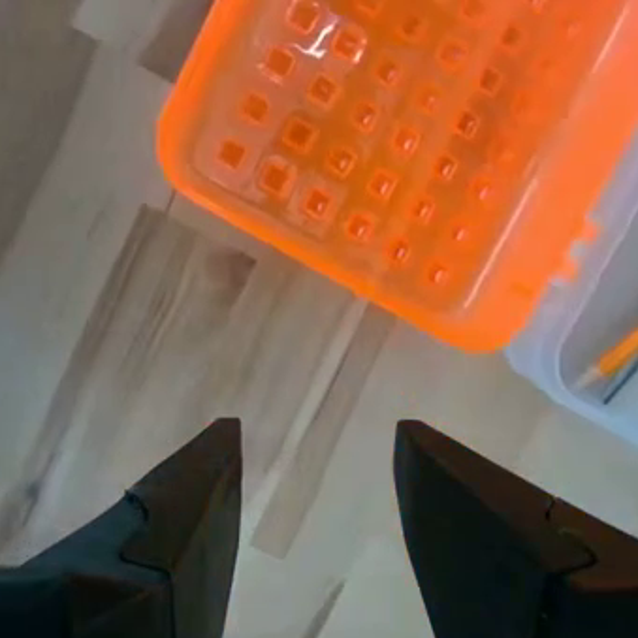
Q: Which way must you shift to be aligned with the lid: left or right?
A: It's right for the lid.
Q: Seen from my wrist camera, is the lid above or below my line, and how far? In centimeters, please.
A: Moving 5.3 cm up aligns it.
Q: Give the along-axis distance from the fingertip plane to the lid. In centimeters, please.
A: Looks like 13.0 cm.
